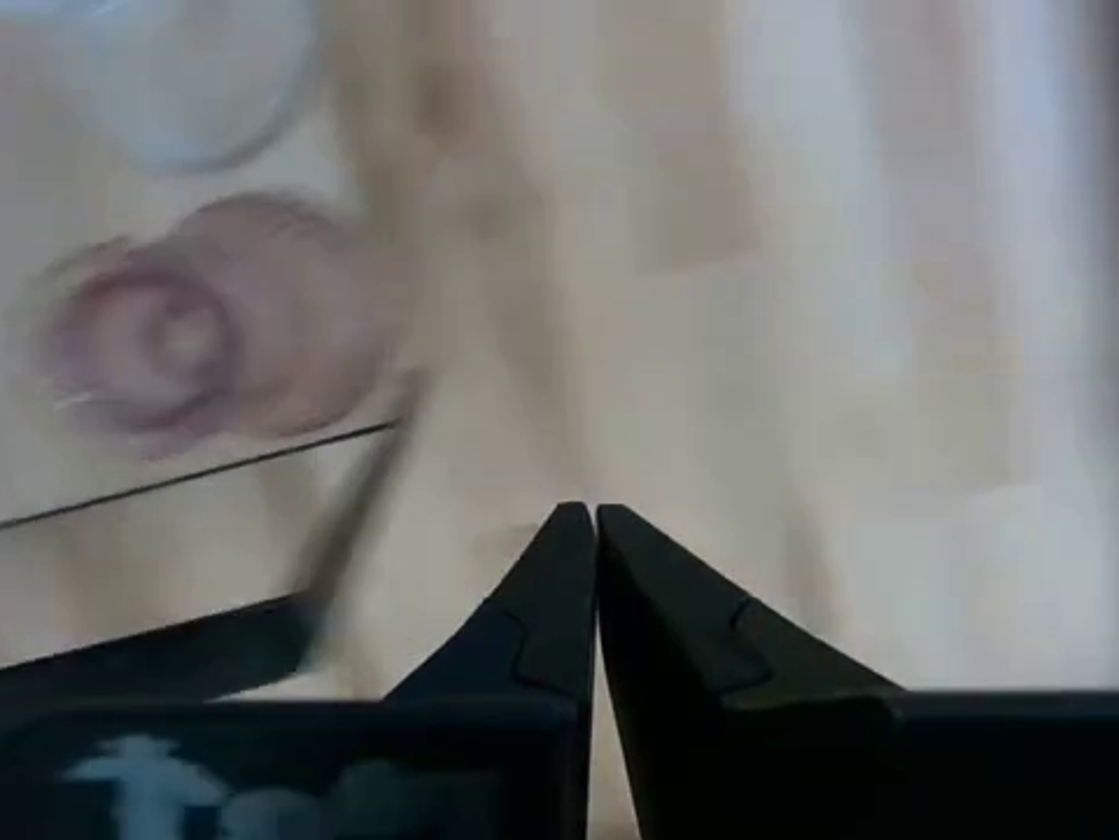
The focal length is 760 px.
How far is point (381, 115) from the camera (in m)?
0.256
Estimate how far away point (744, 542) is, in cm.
29.2
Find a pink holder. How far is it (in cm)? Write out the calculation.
Position in the image: (178, 330)
Edge pixels: (56, 394), (371, 276)
Size in pixels = sqrt((371 - 56)**2 + (394 - 276)**2) = 336 px
Actual size ~ 11.0 cm
Distance = focal length * actual size / size in pixels = 760 * 11.0 / 336 = 24.9 cm
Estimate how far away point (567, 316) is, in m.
0.272
